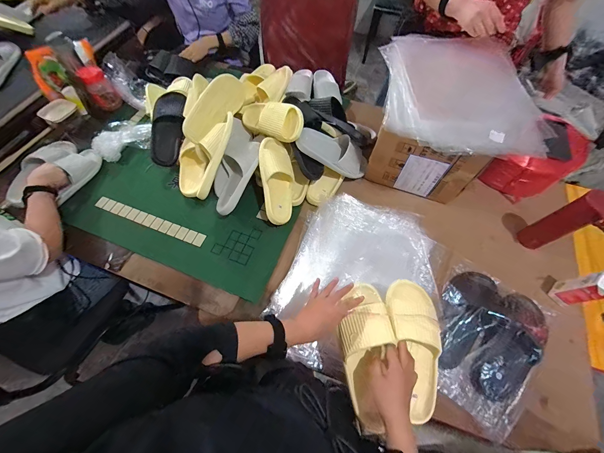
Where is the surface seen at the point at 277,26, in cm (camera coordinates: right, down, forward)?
(-11.0, -91.1, 116.7)

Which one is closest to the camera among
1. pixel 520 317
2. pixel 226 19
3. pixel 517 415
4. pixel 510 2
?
pixel 517 415

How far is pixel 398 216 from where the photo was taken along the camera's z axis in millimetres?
768

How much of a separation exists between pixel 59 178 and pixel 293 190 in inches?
28.19

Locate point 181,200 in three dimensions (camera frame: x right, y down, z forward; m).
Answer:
(-0.390, -0.085, 0.832)

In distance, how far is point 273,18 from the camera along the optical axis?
1137mm

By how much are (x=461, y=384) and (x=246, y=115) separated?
93.1 cm

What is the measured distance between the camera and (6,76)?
0.906 metres

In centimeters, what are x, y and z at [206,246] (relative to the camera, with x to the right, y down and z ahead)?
(-27.8, 5.8, 74.8)

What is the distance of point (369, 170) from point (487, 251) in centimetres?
42.9

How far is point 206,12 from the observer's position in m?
1.072

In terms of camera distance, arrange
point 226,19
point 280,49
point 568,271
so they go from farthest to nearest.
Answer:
point 280,49
point 226,19
point 568,271

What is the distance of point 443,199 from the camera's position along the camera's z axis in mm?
794

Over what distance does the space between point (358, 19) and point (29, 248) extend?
8.033 feet

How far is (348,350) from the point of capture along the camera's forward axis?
498 mm

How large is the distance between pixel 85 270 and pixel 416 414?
100.5cm

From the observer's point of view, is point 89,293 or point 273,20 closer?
point 89,293

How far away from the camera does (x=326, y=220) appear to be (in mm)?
736

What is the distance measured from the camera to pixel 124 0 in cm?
111.1

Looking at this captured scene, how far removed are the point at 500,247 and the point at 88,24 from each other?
5.812 feet

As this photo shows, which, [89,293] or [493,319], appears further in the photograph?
[89,293]

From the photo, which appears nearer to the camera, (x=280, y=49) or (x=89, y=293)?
(x=89, y=293)

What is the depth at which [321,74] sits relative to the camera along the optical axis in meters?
1.022
